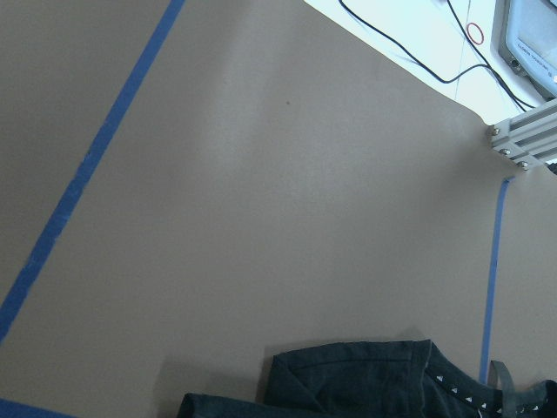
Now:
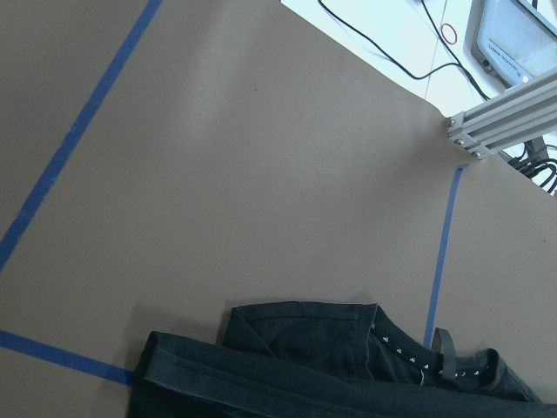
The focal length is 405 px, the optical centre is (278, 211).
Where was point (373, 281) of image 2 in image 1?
[423, 313]
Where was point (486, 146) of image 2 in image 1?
[535, 156]
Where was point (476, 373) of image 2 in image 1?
[535, 408]
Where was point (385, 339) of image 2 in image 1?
[440, 378]
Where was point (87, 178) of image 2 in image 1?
[105, 214]
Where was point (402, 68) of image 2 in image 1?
[430, 71]
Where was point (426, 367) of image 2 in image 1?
[484, 406]
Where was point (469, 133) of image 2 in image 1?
[516, 143]
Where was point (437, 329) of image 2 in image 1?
[492, 362]
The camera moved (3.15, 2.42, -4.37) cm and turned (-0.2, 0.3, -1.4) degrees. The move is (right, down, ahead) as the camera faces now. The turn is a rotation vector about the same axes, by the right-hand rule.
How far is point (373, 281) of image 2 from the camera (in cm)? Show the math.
Same point in image 1: (423, 313)
Lens distortion: small
Corrected for the turn = (423, 313) rotated by (0.2, -0.3, 1.4) degrees = (418, 315)
Disparity in x = 418 - 373 = 45 px
Pixels from centre = 418 - 278 = 140 px
Depth = (focal length × move right - pixels from centre × move ahead) / disparity = (405 × 3.15 - 140 × (-4.37)) / 45 = (1275.75 - (-611.8)) / 45 = 1887.55 / 45 = 41.9 cm
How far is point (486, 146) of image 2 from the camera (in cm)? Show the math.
Same point in image 1: (535, 156)
Lens distortion: small
Corrected for the turn = (535, 156) rotated by (0.2, -0.3, 1.4) degrees = (533, 161)
Disparity in x = 533 - 486 = 47 px
Pixels from centre = 533 - 278 = 255 px
Depth = (focal length × move right - pixels from centre × move ahead) / disparity = (405 × 3.15 - 255 × (-4.37)) / 47 = (1275.75 - (-1114.35)) / 47 = 2390.1 / 47 = 50.9 cm
